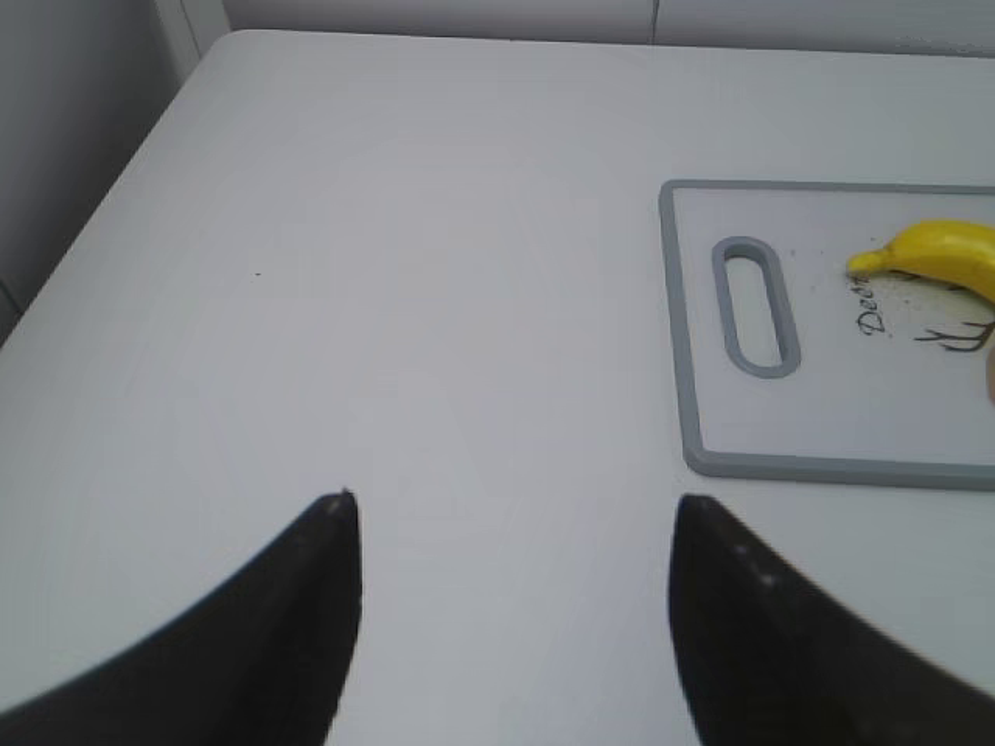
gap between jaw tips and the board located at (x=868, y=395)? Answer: About 33.8 cm from the board located at (x=868, y=395).
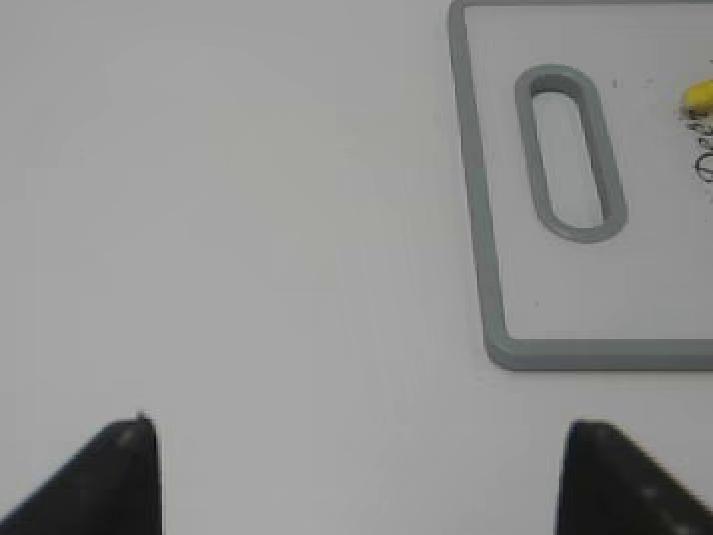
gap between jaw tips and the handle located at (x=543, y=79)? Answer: About 38.9 cm from the handle located at (x=543, y=79).
